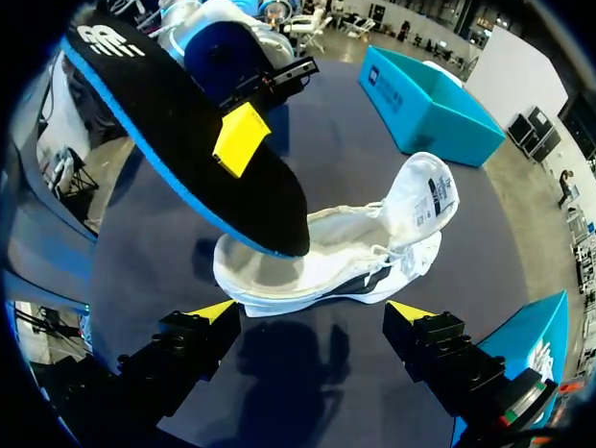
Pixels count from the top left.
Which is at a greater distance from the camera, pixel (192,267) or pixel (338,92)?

pixel (338,92)

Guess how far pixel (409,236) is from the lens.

~15.5cm

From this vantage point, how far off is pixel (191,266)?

~25.2cm

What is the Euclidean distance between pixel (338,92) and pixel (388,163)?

~28.4cm

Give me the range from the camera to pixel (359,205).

~30.7cm

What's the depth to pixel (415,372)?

~5.9cm

